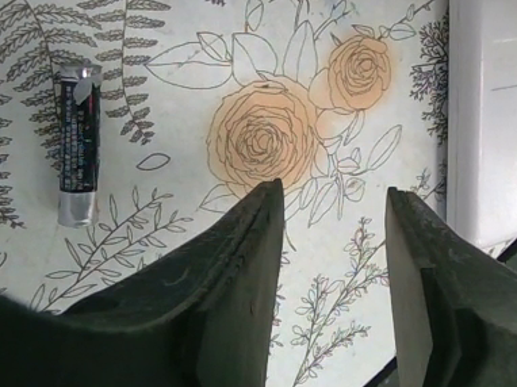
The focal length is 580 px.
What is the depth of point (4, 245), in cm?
14.9
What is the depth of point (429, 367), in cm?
7.9
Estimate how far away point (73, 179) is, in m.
0.147
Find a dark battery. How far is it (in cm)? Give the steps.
Location: (80, 76)
Opposite edges: (79, 65), (79, 226)
Size in pixels = 226 - 65 = 161 px
Real size ≈ 4.2 cm
Depth = focal length * real size / size in pixels = 580 * 4.2 / 161 = 15.1 cm
